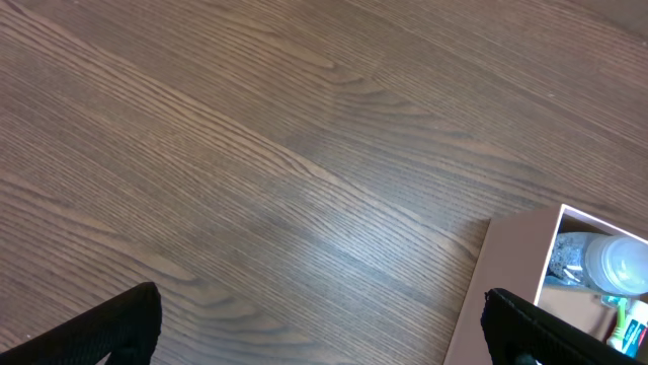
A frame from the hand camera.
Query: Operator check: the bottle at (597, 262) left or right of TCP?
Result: Right.
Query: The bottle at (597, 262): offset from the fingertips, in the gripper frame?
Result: 20.3 cm right, 8.6 cm down, 12.1 cm forward.
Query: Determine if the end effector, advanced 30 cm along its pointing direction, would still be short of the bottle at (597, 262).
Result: Nope.
